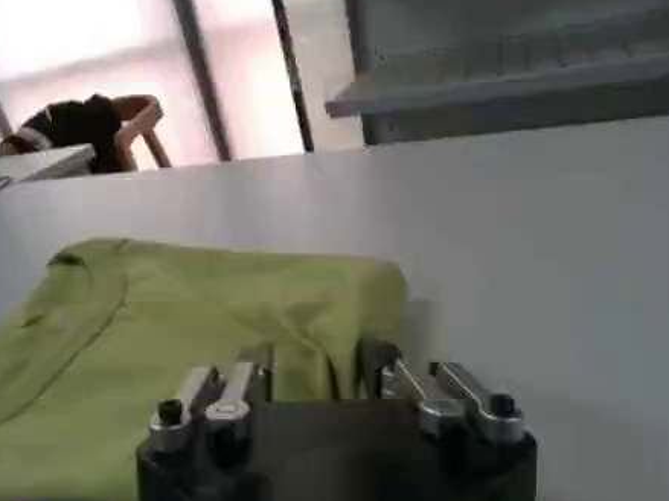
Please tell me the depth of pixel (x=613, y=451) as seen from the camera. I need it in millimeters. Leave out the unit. 187
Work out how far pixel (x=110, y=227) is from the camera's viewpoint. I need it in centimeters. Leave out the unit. 51.4
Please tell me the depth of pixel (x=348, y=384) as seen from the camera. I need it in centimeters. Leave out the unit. 21.8
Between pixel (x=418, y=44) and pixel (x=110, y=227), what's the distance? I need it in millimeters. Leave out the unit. 1103
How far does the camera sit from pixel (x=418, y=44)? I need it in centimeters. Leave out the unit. 136.8
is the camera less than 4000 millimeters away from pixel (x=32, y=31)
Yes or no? yes
